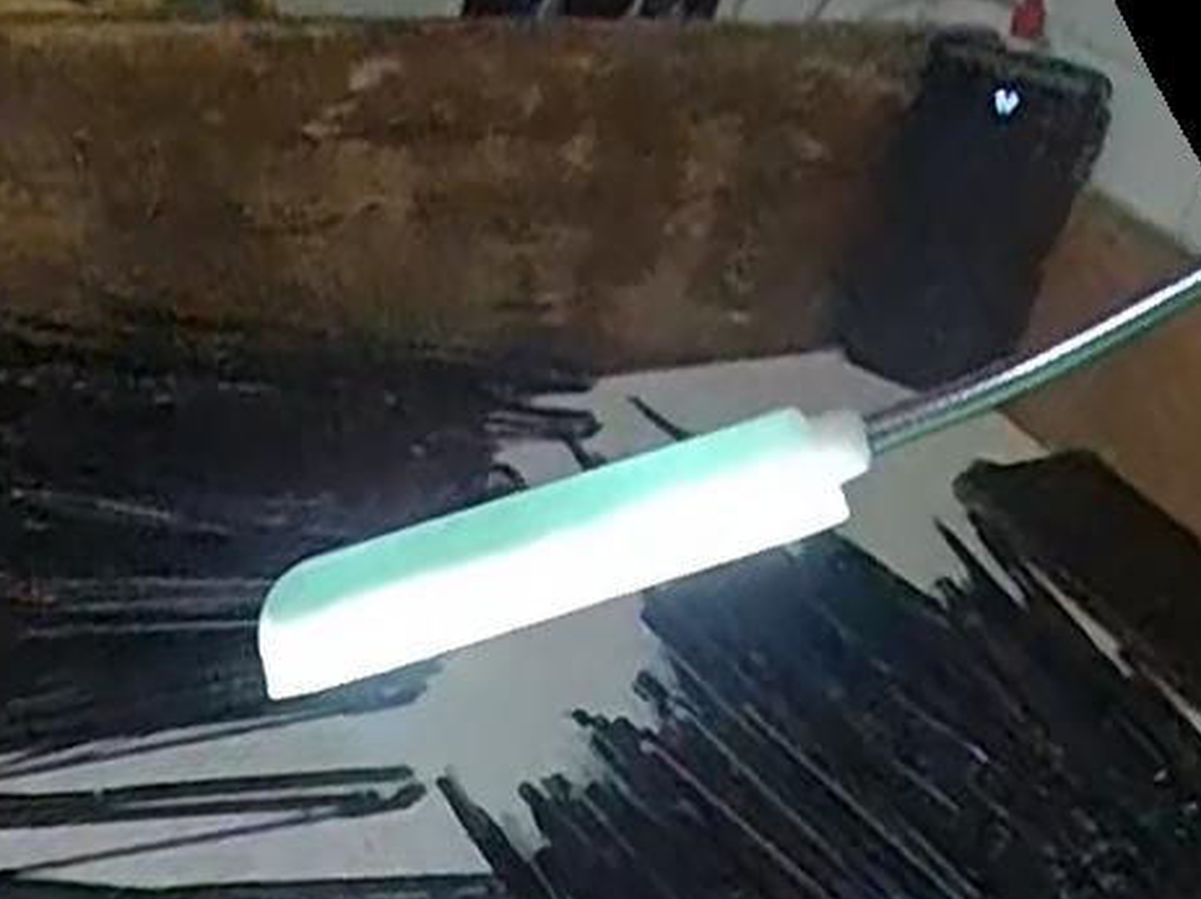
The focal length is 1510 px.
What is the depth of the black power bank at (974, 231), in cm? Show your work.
Edge pixels: (1038, 50), (907, 389)
True span ≈ 15.7 cm
Span in the image = √((1038 − 907)² + (389 − 50)²) = 363 px
Depth = focal length × true span / span in the image = 1510 × 15.7 / 363 = 65.3 cm
